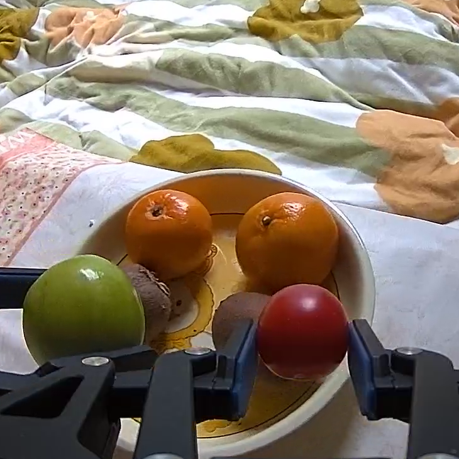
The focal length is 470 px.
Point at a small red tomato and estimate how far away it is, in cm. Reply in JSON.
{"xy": [304, 325], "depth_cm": 13.7}
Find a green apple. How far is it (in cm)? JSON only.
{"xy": [84, 305], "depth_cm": 16.0}
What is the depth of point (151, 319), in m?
0.25
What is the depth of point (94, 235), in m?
0.30
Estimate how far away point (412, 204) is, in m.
0.57
